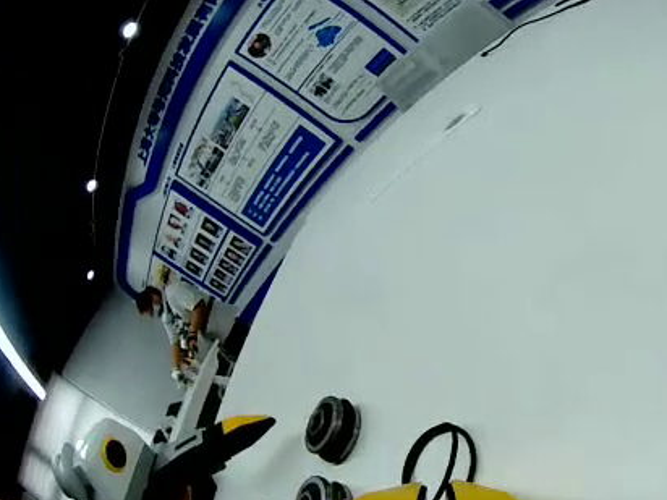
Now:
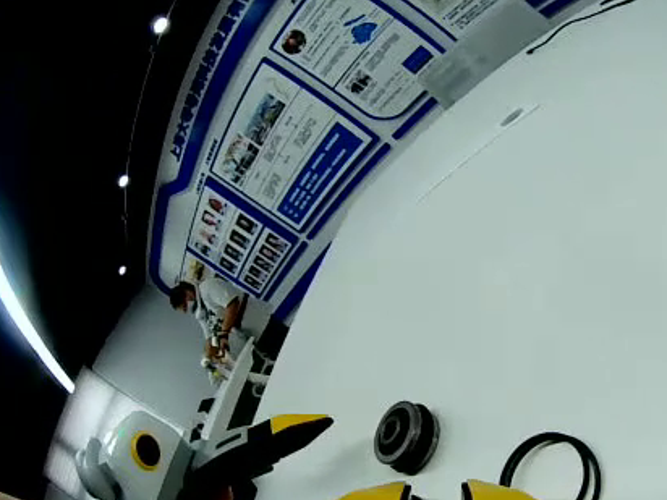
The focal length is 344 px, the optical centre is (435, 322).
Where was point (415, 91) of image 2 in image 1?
[377, 93]
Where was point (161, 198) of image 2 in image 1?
[128, 202]
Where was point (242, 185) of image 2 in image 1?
[207, 188]
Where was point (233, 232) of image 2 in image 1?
[199, 235]
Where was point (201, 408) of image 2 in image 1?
[169, 412]
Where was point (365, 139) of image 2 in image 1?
[327, 142]
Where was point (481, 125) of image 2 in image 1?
[429, 128]
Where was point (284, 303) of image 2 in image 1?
[249, 305]
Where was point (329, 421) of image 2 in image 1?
[272, 421]
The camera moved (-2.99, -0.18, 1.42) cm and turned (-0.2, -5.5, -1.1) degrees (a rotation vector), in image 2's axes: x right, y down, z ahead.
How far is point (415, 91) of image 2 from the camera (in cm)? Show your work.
In image 1: (377, 93)
Lens distortion: too large to triangulate
Estimated depth ≈ 179.4 cm
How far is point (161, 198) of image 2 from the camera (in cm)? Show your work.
In image 1: (128, 202)
Lens distortion: too large to triangulate
Estimated depth ≈ 249.4 cm
